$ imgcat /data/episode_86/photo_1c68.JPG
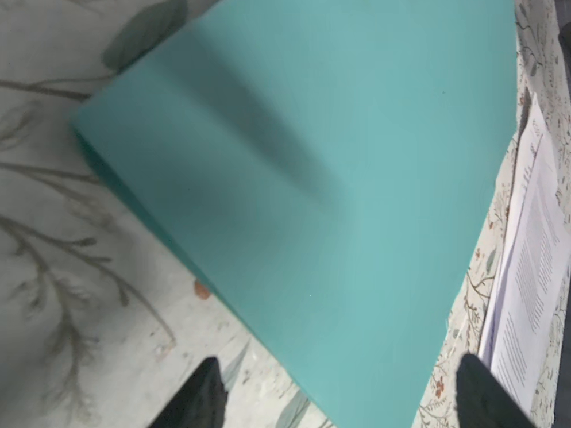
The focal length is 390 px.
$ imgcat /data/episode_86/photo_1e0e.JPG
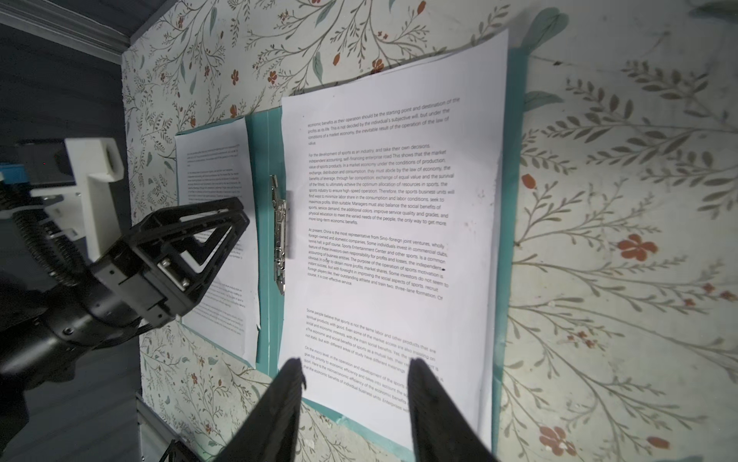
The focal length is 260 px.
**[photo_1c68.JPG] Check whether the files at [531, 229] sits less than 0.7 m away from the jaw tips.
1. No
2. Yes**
2

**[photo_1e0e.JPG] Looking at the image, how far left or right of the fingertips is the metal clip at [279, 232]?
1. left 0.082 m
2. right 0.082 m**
1

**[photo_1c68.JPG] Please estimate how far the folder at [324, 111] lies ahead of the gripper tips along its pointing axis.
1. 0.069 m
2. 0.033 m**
1

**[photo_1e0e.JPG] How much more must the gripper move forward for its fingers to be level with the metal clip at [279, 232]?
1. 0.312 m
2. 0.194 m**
2

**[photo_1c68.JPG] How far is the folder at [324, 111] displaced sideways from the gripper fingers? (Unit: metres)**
Left 0.003 m

